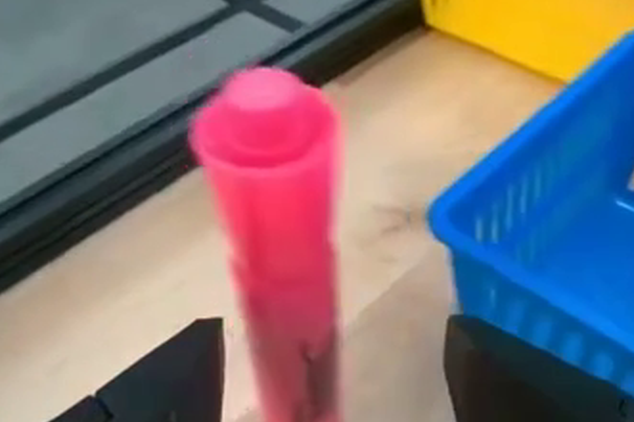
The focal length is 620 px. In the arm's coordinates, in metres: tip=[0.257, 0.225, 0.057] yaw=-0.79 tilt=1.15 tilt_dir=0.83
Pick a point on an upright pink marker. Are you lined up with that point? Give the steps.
Upright pink marker: at (284, 275)
Where the gripper would land if lowered vertically: (340, 348)
Offset right in the image ≈ -0.007 m
Offset up in the image ≈ -0.004 m
Image right, in the arm's axes = (cos(yaw), sin(yaw)) = (cos(-0.79), sin(-0.79)) = (0.704, -0.710)
Image up, in the arm's axes = (-sin(yaw), cos(yaw)) = (0.710, 0.704)
Move = offset right · image right + offset up · image up = -0.007 · (0.704, -0.710) + (-0.004) · (0.710, 0.704) = (-0.008, 0.002) m
Goal = tip + move = (0.257, 0.225) + (-0.008, 0.002) = (0.249, 0.227) m
Distance to move = √((-0.008)² + 0.002²) = 0.008 m
Lined up (within 0.02 m)? 0.008 < 0.02, so yes
